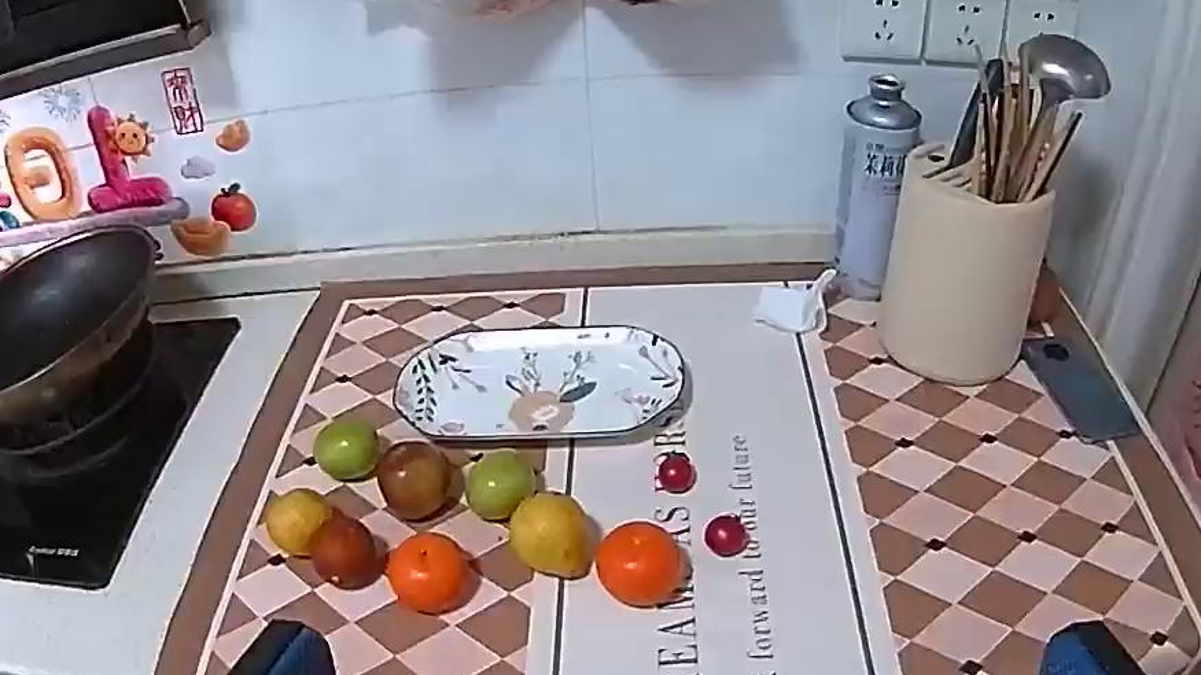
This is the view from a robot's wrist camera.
If the image centre were the origin and the x-axis pointed right, would the black wok's x value be negative or positive?
1. positive 2. negative
2.
If the arm reached for the image centre instead of the black wok, which way would it be off from the black wok, left or right?
1. right 2. left
1.
